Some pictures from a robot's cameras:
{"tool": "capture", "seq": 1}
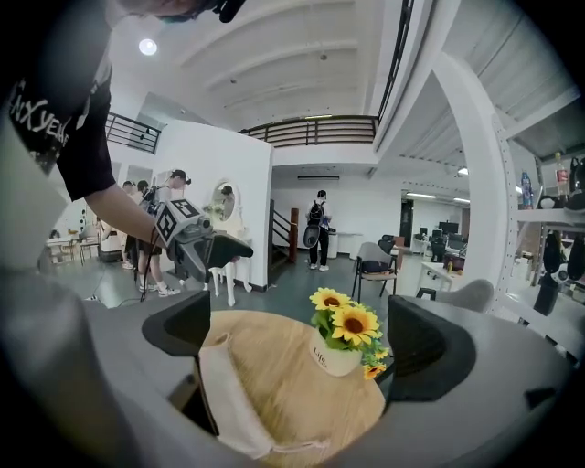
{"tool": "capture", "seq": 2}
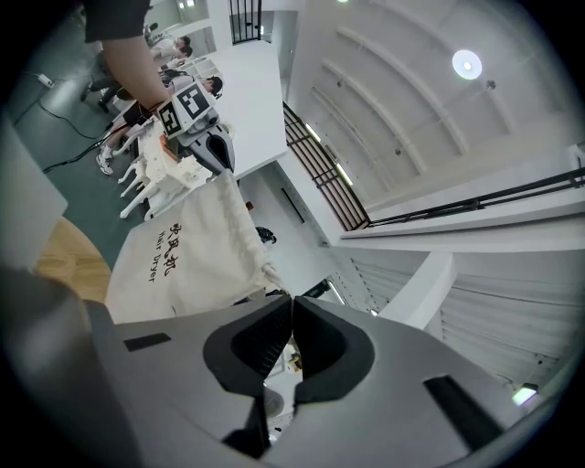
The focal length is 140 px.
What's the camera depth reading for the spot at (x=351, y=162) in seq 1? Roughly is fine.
2.7 m.
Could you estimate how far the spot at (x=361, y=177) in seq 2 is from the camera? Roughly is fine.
5.4 m.
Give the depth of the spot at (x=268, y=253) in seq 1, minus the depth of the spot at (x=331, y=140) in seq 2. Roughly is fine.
-3.7 m.
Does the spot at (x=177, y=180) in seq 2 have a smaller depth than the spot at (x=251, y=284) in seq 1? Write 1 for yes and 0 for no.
1
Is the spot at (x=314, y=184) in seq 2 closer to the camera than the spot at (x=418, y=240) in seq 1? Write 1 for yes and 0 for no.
1
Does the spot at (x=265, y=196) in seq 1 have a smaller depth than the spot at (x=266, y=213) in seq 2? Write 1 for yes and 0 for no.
1
